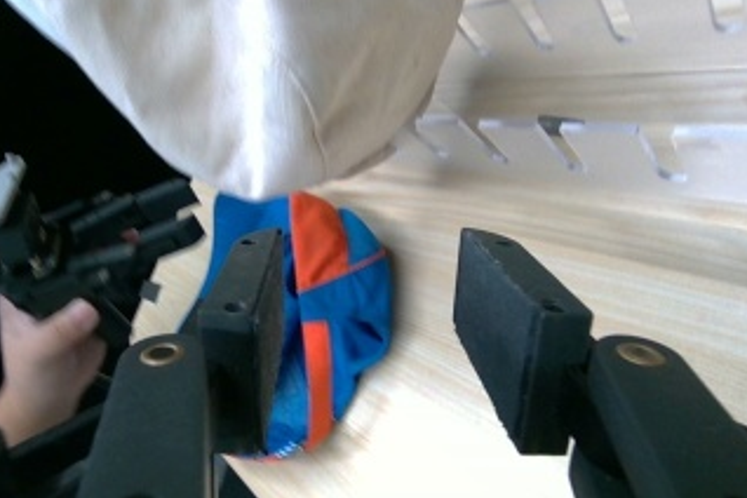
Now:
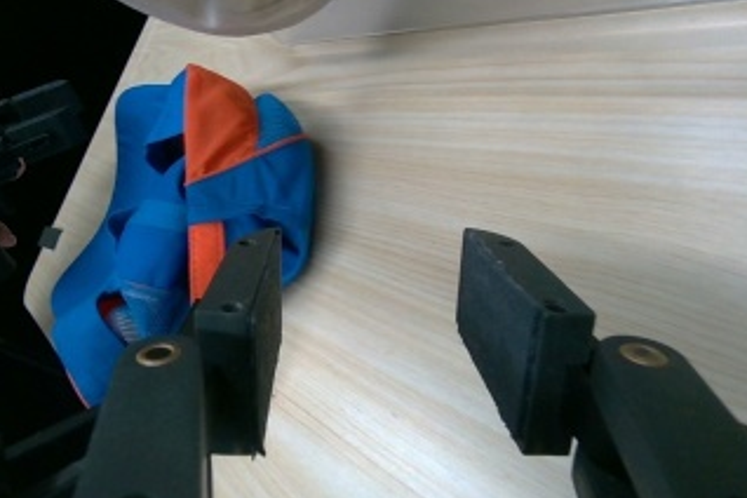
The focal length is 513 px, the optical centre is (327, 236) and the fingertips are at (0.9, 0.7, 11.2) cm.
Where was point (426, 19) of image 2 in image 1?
[470, 168]
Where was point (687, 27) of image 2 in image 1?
[652, 213]
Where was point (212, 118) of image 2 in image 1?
[313, 238]
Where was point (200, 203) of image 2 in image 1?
[309, 306]
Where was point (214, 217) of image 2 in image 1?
[320, 316]
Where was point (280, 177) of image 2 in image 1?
[368, 287]
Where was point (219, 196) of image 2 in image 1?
[323, 301]
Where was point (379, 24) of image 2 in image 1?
[435, 167]
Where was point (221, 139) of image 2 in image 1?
[322, 256]
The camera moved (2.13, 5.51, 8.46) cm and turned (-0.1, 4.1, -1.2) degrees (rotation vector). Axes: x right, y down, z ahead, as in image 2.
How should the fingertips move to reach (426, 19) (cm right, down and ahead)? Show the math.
Match in image 1: (470, 168)
Lens distortion: small
Corrected for the turn = (470, 168) rotated by (0.1, -4.1, 1.2) degrees = (433, 171)
Disparity in y = 171 - 19 = 152 px
Pixels from centre = 171 - 236 = -65 px
Depth = (focal length * move down - pixels from centre * move ahead) / disparity = (513 * 5.51 - (-65) * 8.46) / 152 = (2826.63 - (-549.9)) / 152 = 3376.53 / 152 = 22.2 cm
Right of the camera = (x - centre x) * depth / focal length = (426 - 327) * 22.2 / 513 = 4.3 cm
Down from the camera = (y - centre y) * depth / focal length = (19 - 236) * 22.2 / 513 = -9.4 cm
From the fingertips = (right, down, depth) - fingertips = (4.3, -9.4, 22.2) - (0.9, 0.7, 11.2) = (3.4, -10.1, 11.0) cm
Between the fingers? no
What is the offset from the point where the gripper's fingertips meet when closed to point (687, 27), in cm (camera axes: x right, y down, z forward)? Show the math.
Match in image 1: (652, 213)
Lens distortion: small
Corrected for the turn = (652, 213) rotated by (0.1, -4.1, 1.2) degrees = (603, 219)
Disparity in y = 219 - 27 = 192 px
Pixels from centre = 219 - 236 = -17 px
Depth = (focal length * move down - pixels from centre * move ahead) / disparity = (513 * 5.51 - (-17) * 8.46) / 192 = (2826.63 - (-143.82)) / 192 = 2970.45 / 192 = 15.5 cm
Right of the camera = (x - centre x) * depth / focal length = (687 - 327) * 15.5 / 513 = 10.9 cm
Down from the camera = (y - centre y) * depth / focal length = (27 - 236) * 15.5 / 513 = -6.3 cm
From the fingertips = (right, down, depth) - fingertips = (10.9, -6.3, 15.5) - (0.9, 0.7, 11.2) = (10.0, -7.0, 4.3) cm
Between the fingers? no
